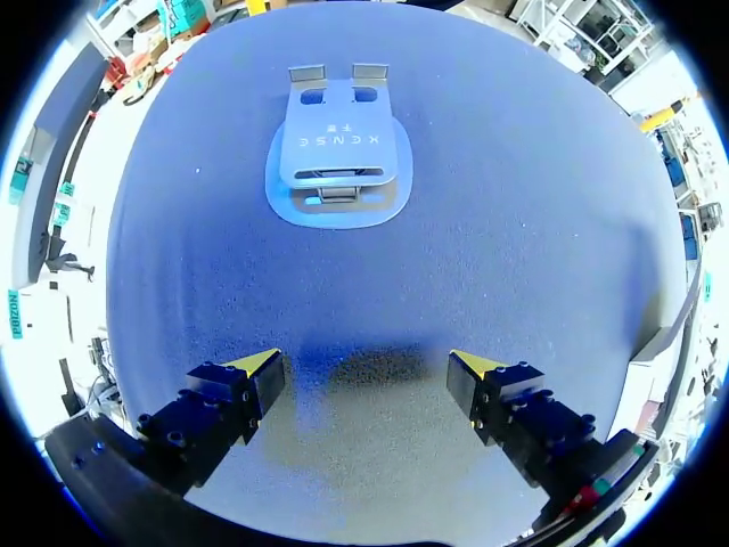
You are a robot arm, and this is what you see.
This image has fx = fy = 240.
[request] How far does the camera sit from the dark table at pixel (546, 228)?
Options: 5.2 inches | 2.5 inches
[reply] 5.2 inches
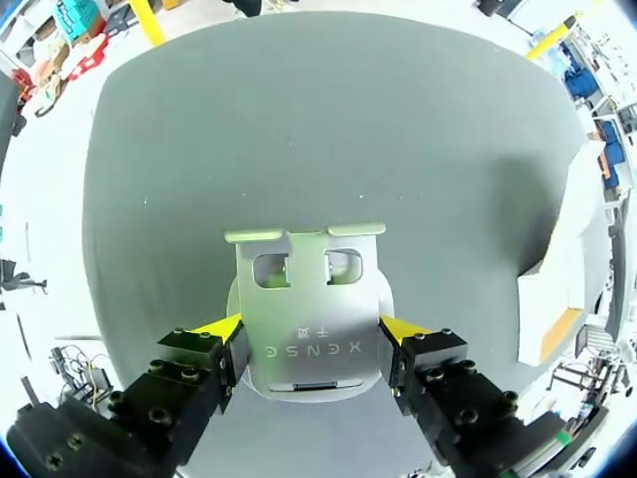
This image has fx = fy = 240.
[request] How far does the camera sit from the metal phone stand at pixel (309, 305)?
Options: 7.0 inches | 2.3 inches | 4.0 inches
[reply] 4.0 inches
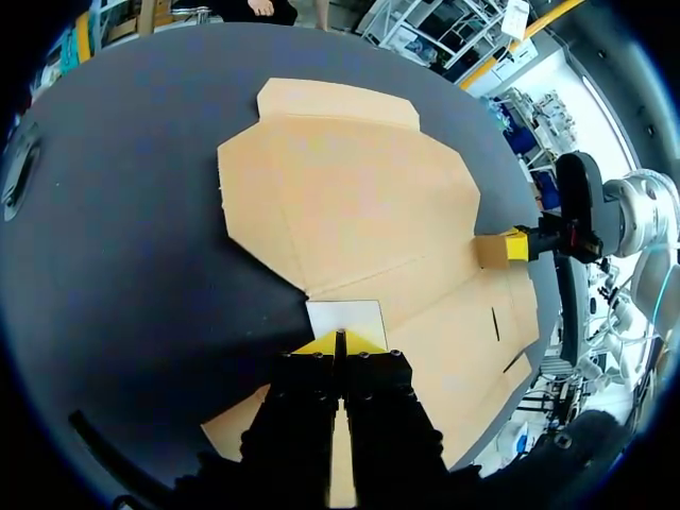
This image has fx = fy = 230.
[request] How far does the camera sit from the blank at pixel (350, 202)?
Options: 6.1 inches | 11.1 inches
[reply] 6.1 inches
